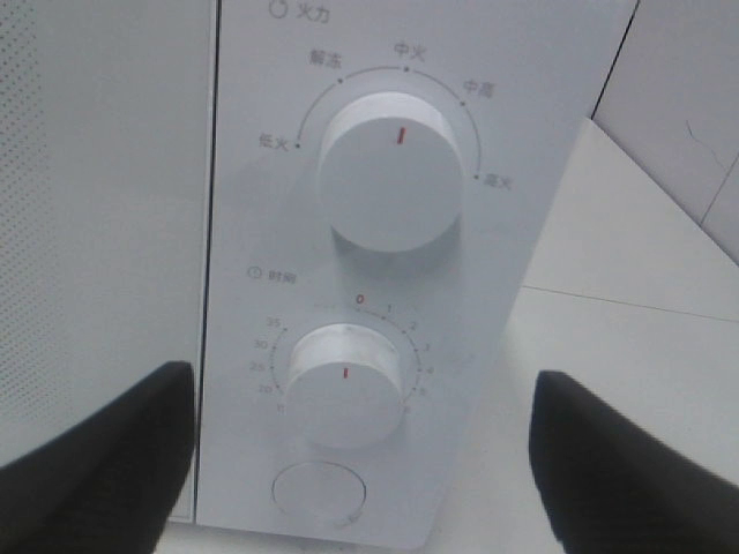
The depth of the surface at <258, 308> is 16.8 centimeters.
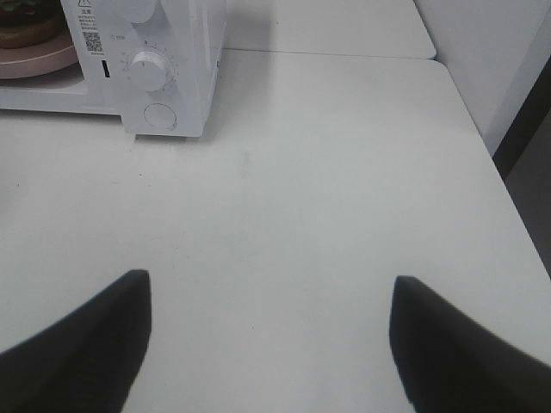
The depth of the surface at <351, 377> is 33.8 centimeters.
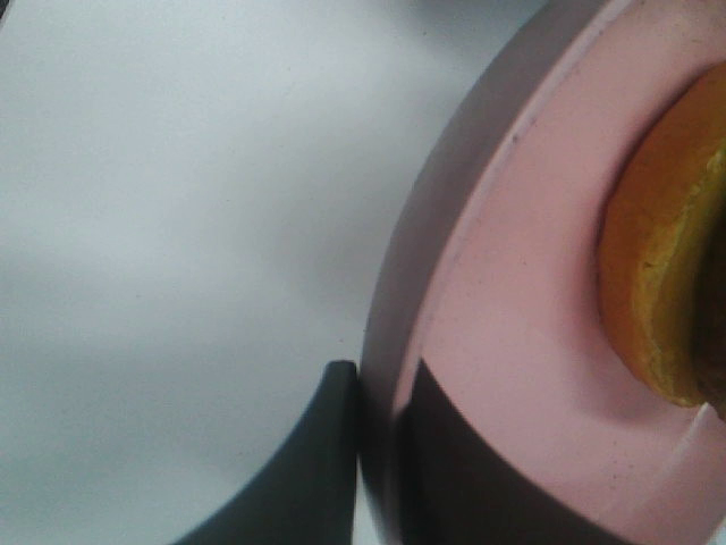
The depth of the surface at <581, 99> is 12.7 centimeters.
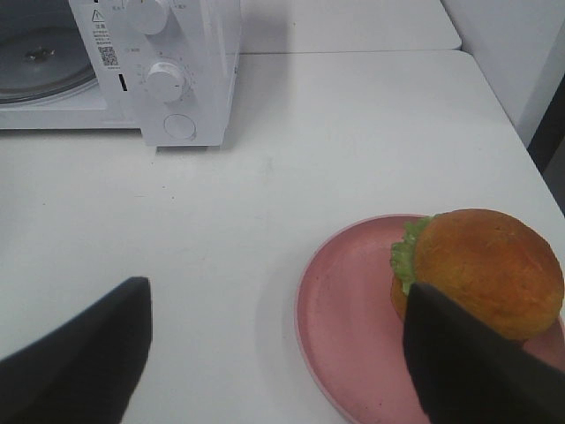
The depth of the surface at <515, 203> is 45.5 centimeters.
